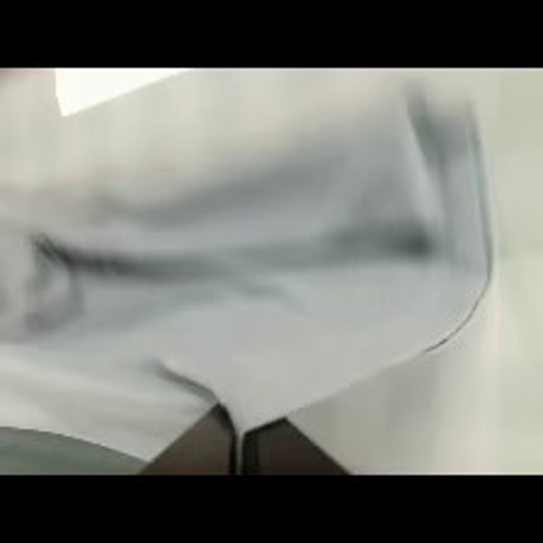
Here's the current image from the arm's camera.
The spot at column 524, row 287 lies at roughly 14 in from the camera.
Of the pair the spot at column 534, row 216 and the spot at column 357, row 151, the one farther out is the spot at column 357, row 151.
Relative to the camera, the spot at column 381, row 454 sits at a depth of 16 in.
